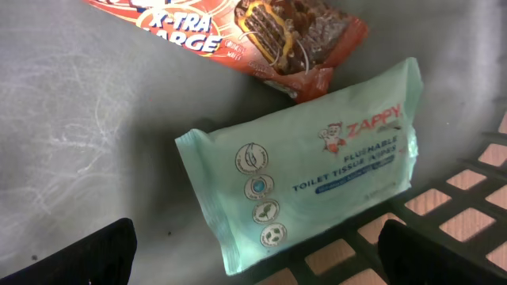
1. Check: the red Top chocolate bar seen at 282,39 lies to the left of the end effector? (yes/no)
No.
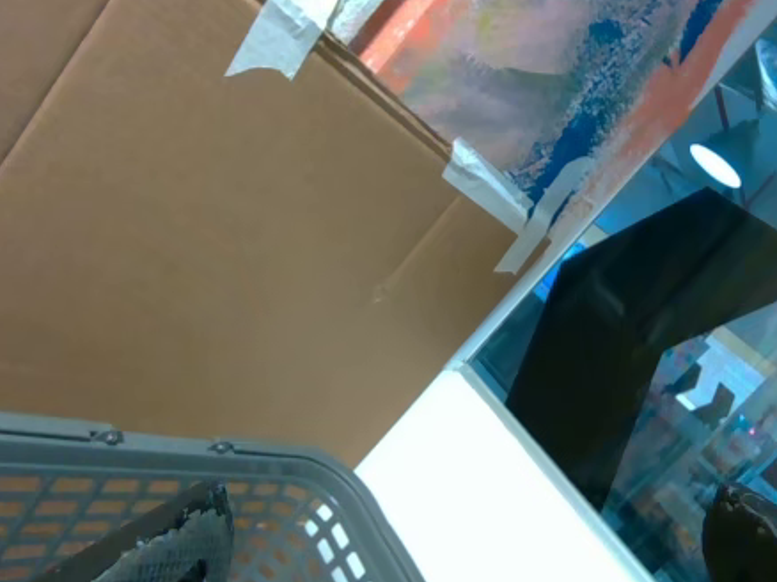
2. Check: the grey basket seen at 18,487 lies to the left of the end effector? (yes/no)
Yes.
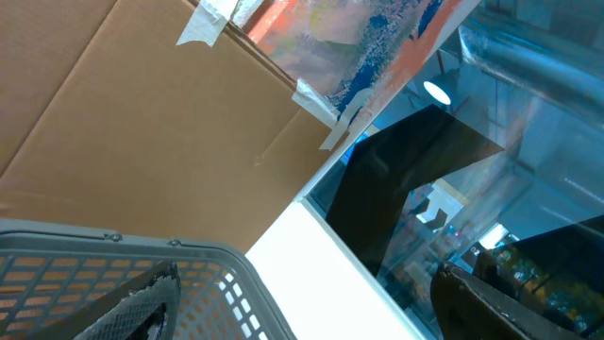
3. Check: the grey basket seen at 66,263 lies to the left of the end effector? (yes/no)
Yes.
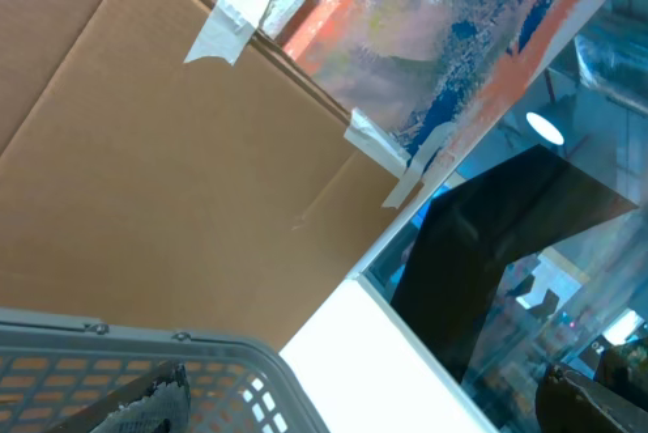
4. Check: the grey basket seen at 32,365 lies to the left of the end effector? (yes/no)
Yes.
